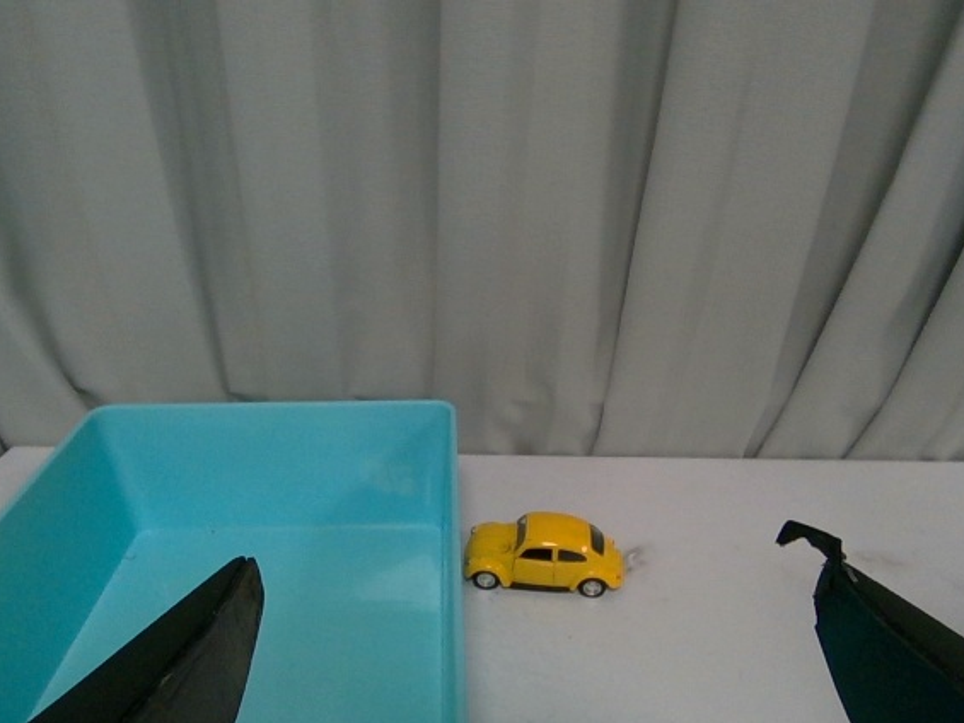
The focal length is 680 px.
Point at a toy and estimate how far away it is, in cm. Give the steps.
Location: (550, 549)
Edges: (542, 587), (547, 513)
Apparent size = sqrt((547 - 542)**2 + (587 - 513)**2) = 74 px
True size ~ 4.8 cm
Distance = focal length * true size / apparent size = 680 * 4.8 / 74 = 44.1 cm
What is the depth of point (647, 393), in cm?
53.7
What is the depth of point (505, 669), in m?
0.394
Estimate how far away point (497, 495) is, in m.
0.537
